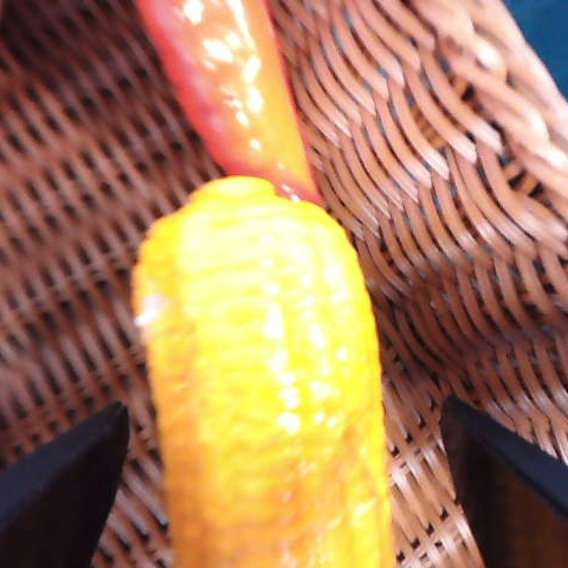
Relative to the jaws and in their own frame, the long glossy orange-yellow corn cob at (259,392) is 0.6 cm left, 2.0 cm up and 2.3 cm back.
